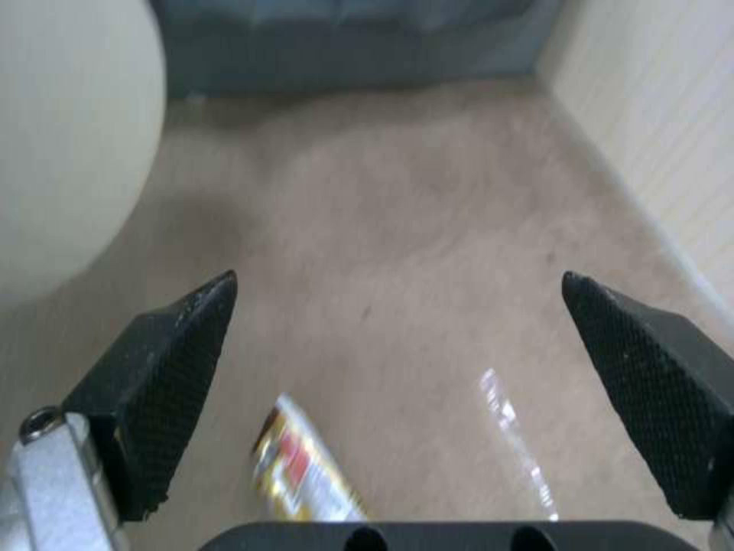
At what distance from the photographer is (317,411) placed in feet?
1.222

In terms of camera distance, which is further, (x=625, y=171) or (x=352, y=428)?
(x=625, y=171)

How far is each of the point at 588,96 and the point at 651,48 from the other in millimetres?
105

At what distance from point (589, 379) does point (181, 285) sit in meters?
0.506

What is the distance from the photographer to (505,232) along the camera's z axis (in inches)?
22.59

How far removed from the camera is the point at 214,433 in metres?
0.349

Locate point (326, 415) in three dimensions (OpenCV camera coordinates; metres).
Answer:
(-0.041, 0.106, 0.373)

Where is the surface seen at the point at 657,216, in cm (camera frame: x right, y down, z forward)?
(47.3, -7.1, 59.8)

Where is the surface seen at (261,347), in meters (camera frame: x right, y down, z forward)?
(-0.111, 0.058, 0.390)

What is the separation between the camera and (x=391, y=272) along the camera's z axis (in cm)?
47.9

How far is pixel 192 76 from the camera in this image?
0.499 m

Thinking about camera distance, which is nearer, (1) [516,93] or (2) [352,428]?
(2) [352,428]

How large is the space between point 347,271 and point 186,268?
0.183 meters

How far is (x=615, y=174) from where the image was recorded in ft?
2.120

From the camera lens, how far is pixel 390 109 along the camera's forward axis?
65.3 centimetres

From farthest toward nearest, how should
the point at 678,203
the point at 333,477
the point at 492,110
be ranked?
the point at 492,110 > the point at 678,203 > the point at 333,477

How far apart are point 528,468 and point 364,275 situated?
24.6cm

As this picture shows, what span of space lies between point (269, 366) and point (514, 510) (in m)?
0.276

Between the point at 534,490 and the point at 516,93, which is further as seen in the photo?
the point at 516,93

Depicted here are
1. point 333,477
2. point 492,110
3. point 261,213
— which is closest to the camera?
point 333,477

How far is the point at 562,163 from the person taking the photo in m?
0.711

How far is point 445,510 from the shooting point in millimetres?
362

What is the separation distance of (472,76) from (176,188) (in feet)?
1.840
